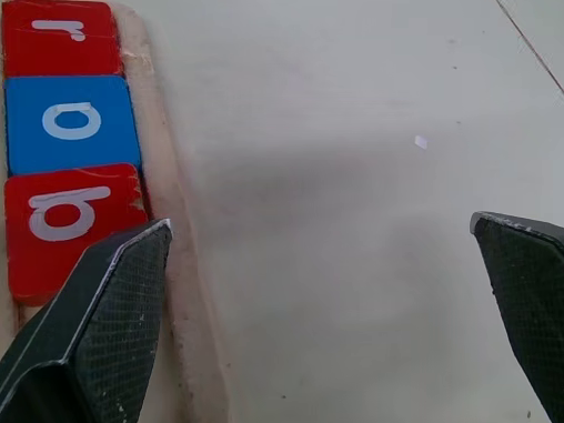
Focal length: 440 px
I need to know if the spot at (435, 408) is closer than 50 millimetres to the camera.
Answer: No.
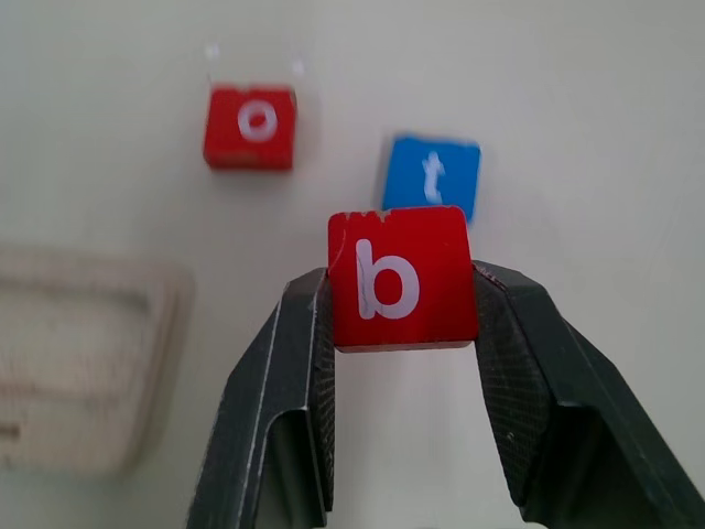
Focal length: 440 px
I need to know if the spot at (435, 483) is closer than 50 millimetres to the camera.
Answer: No.
